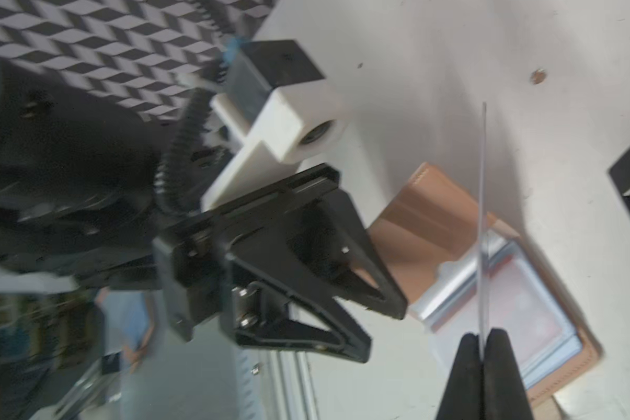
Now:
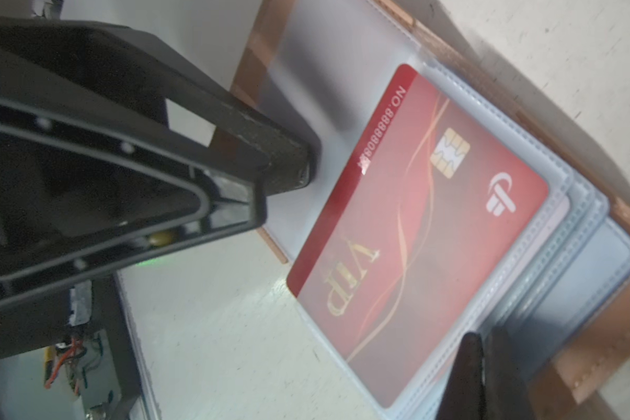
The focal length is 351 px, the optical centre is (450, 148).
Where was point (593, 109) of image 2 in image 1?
[574, 277]
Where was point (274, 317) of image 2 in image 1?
hidden
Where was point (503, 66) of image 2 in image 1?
[540, 239]
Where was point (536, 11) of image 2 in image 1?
[560, 222]
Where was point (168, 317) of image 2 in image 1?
hidden
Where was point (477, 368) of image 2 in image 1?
on the gripper
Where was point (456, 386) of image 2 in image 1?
on the gripper
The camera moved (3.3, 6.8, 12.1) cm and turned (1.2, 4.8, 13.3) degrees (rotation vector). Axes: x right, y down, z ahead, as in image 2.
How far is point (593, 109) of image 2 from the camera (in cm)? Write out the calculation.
In image 1: (574, 277)
Lens distortion: small, but non-square pixels can throw off triangulation
Depth ~ 9.1 cm
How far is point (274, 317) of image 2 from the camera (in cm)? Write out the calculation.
In image 1: hidden, so can't triangulate
Depth ~ 15.4 cm
